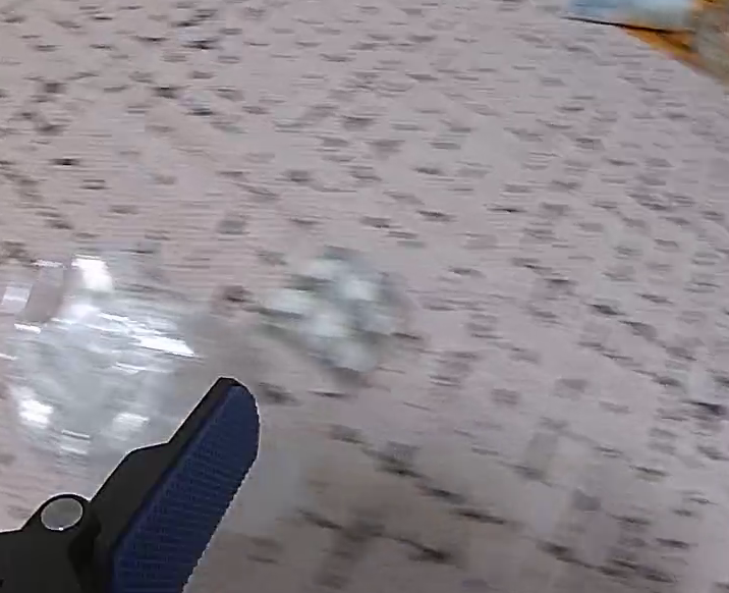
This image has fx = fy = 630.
1. Next: pixel 72,358 or pixel 302,256, which is closer to the camera?
pixel 72,358
2. Next: pixel 529,212 or pixel 612,154, which is closer to the camera?
pixel 529,212
3. Next: pixel 472,455 or pixel 414,253, which is closer to the camera?
pixel 472,455
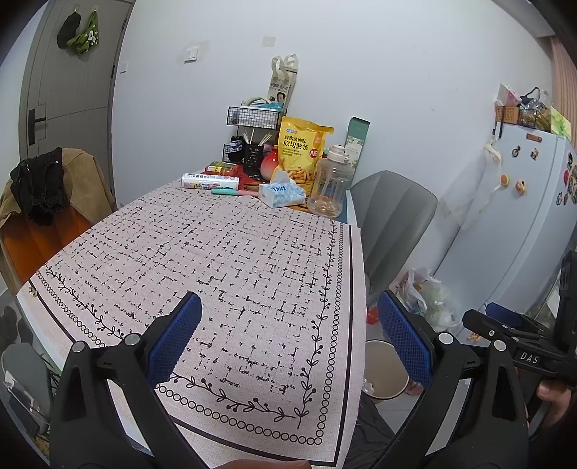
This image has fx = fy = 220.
4. Next: pixel 348,171 or pixel 174,235, which is closer to the camera?
pixel 174,235
5. Next: pixel 286,420 or pixel 397,88, which is closer to the camera?
pixel 286,420
6. Next: pixel 105,272 or pixel 393,173, which is closer to the camera?
pixel 105,272
